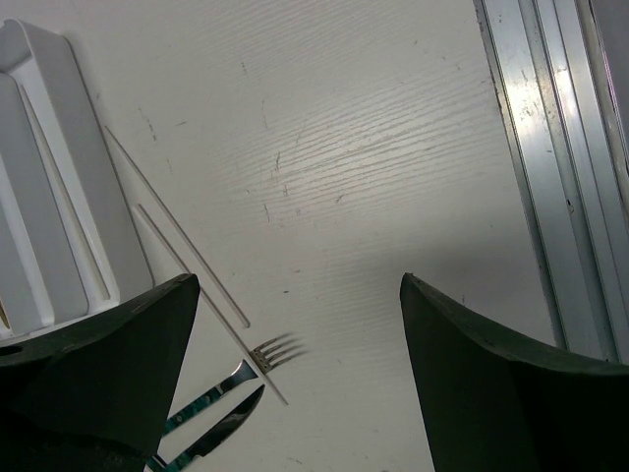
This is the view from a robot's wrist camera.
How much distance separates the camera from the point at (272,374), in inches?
Its depth is about 13.7 inches.
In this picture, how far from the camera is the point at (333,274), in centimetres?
I'd say 31.4 centimetres.
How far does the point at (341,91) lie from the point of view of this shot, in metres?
Roughly 0.288 metres.
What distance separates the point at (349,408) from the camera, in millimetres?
Its depth is about 329 millimetres.
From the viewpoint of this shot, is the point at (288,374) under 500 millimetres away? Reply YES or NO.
YES
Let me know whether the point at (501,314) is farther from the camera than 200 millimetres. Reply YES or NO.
YES
